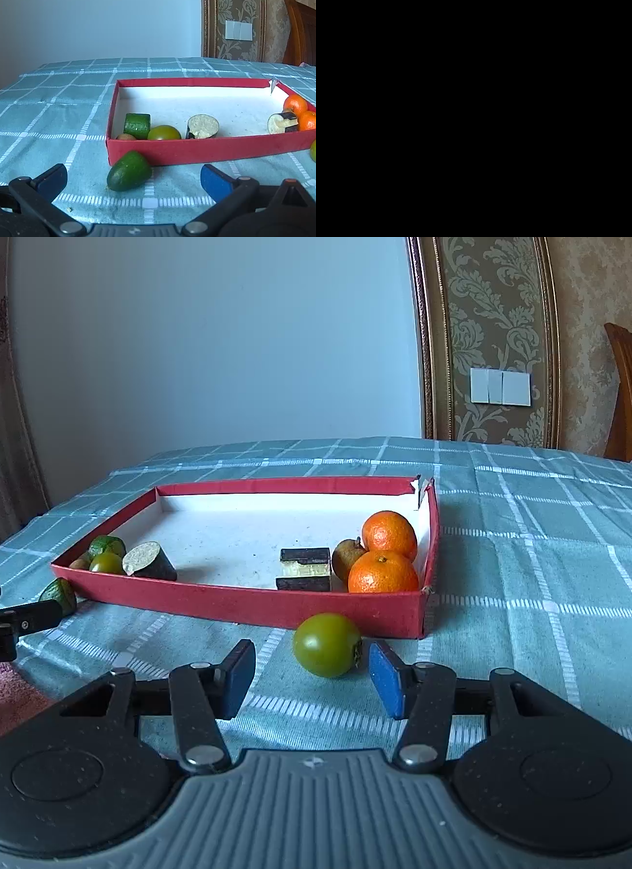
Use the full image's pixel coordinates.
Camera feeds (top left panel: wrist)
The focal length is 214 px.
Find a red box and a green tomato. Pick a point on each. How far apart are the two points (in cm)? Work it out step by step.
Red box: at (198, 153), depth ≈ 20.3 cm
Green tomato: at (164, 132), depth ≈ 21.3 cm
Gap across the image ≈ 3.9 cm
Depth gap = 21.3 - 20.3 = 1.0 cm
Total distance = sqrt(gap across the image^2 + depth gap^2) = sqrt(3.9^2 + 1.0^2) = 4.0 cm
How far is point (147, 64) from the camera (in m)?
0.61
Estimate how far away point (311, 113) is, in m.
0.23
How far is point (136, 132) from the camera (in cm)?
23.3
